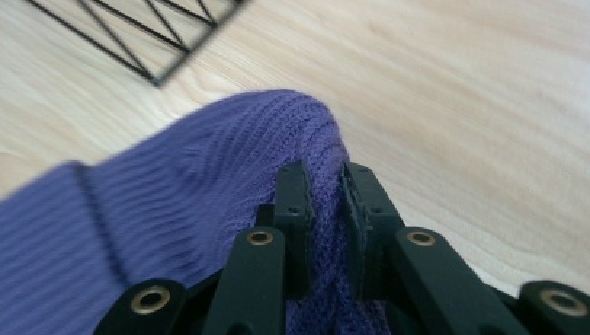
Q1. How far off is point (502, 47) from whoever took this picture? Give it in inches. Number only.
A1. 8.2

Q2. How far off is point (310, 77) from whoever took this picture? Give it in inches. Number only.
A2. 8.4

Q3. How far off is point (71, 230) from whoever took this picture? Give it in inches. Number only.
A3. 7.0

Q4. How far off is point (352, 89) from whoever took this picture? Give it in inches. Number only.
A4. 8.1

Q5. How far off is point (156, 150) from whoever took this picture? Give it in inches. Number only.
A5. 7.5

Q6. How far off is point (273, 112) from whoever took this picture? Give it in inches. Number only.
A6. 5.6

